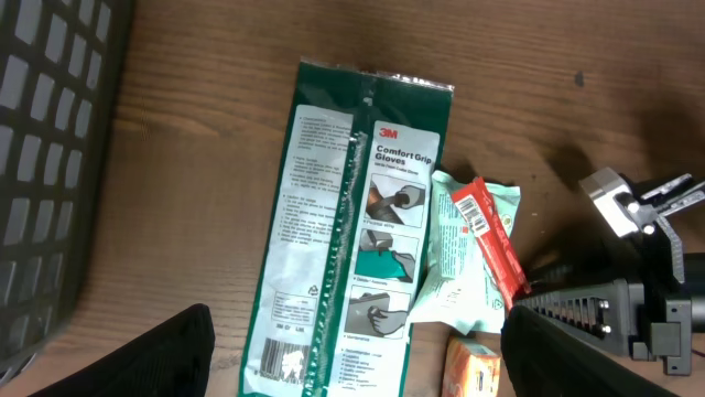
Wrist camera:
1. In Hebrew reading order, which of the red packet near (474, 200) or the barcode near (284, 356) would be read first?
the red packet
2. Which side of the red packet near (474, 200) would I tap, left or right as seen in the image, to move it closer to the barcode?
right
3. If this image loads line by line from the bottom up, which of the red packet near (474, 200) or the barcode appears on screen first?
the barcode
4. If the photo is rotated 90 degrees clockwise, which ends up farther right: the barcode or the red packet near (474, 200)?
the red packet
